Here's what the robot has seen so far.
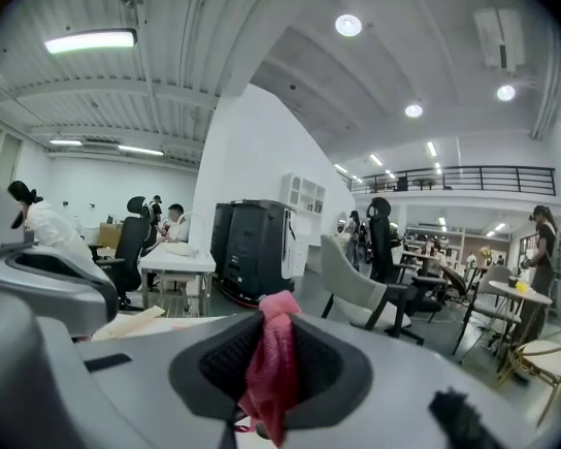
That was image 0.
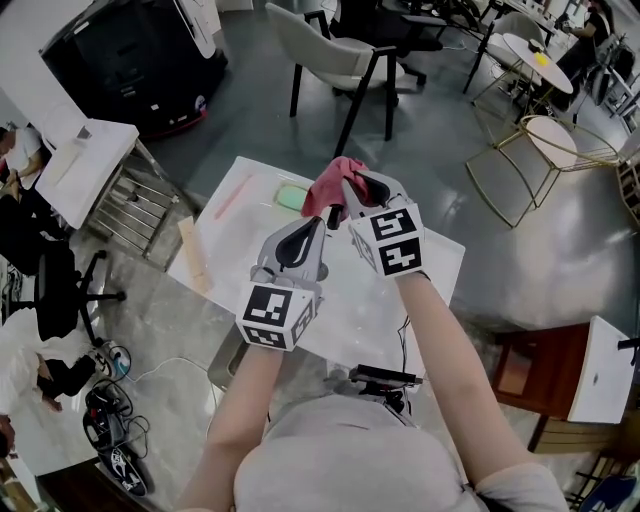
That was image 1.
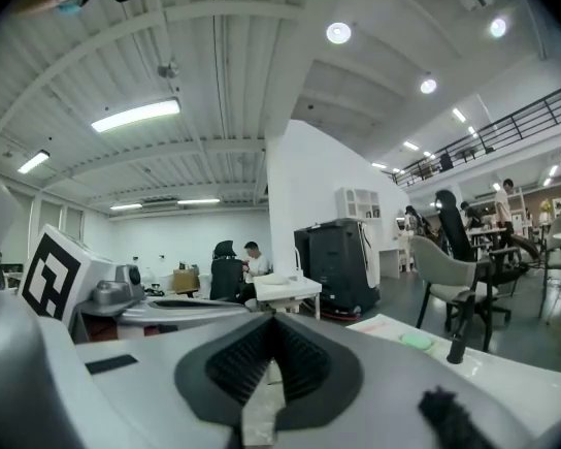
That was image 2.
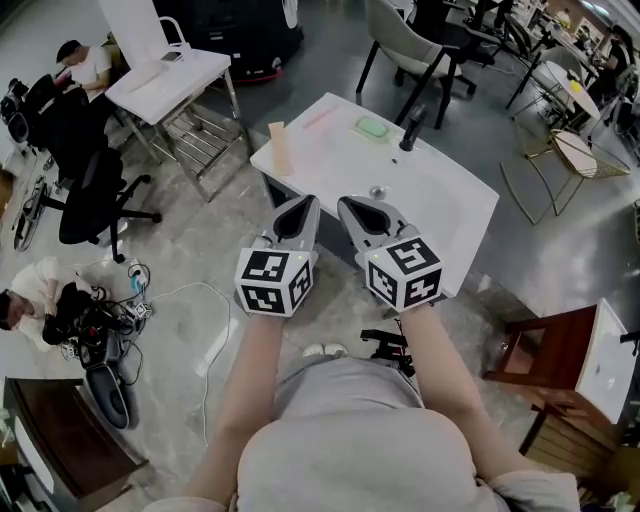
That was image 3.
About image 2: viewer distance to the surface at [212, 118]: 1.80 metres
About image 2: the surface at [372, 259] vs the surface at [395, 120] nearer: the surface at [372, 259]
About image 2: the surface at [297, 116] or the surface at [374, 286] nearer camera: the surface at [374, 286]
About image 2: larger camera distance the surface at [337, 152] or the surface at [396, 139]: the surface at [396, 139]
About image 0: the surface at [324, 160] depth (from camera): 3.59 metres
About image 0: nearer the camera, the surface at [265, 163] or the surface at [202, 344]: the surface at [202, 344]
